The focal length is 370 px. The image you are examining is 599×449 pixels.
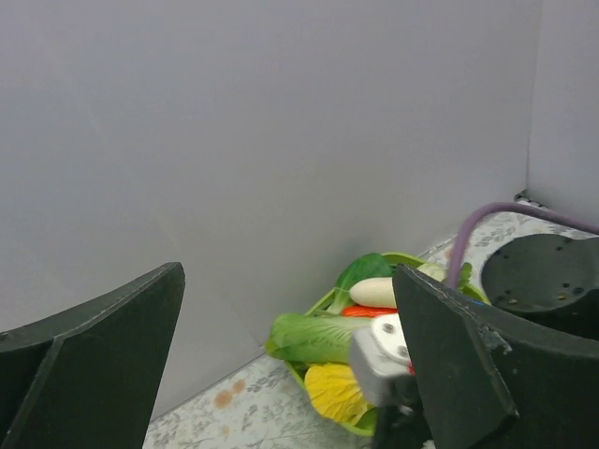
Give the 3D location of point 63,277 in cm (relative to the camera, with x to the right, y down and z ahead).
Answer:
(-36.6, 7.9, 58.0)

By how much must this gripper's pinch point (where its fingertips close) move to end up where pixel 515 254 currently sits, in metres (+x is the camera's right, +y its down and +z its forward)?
(0.132, -0.002, 0.064)

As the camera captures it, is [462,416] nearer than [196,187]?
Yes

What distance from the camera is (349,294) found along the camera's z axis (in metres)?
0.724

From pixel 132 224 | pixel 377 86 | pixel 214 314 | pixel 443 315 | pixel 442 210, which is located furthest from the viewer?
pixel 442 210

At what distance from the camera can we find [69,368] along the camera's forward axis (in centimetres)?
7.5

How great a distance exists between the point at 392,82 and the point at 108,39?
462 mm

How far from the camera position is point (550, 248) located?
203 mm

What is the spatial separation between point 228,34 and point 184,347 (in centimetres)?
57.7

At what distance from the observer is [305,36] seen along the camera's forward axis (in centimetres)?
56.4

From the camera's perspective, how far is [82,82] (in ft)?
1.568

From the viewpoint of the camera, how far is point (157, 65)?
1.650 feet

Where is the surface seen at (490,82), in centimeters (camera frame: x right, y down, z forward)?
(41.1, -30.0, 75.2)

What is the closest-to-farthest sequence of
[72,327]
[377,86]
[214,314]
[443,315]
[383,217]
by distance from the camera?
[72,327], [443,315], [377,86], [214,314], [383,217]

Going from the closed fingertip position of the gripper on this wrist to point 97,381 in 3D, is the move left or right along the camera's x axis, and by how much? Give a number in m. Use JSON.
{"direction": "left", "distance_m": 0.044}

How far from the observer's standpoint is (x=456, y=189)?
0.853 meters

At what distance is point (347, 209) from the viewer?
2.456 ft

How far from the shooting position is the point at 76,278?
589 mm

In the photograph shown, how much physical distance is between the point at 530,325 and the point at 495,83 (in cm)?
83.0

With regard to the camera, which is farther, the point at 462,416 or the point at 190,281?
the point at 190,281

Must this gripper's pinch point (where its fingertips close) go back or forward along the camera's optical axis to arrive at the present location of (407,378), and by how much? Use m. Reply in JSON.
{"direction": "forward", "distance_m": 0.055}

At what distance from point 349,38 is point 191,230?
0.413 meters

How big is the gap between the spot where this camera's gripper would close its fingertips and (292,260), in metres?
0.603

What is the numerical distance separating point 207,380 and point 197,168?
482 mm

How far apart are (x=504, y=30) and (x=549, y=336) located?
0.832 m

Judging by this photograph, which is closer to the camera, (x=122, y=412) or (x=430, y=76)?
(x=122, y=412)

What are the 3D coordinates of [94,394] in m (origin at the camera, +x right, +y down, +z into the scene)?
(-0.046, 0.038, 0.084)
